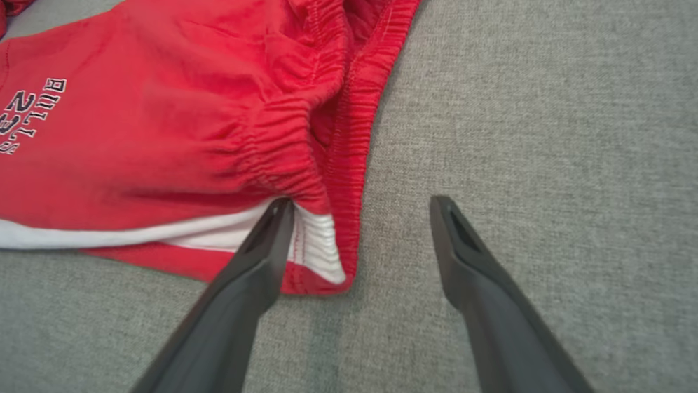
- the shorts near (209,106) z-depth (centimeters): 14
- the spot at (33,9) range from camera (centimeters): 30
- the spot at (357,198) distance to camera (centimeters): 12
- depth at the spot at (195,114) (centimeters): 14
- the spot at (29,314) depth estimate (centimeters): 15
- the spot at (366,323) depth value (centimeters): 11
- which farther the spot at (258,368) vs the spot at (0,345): spot at (0,345)
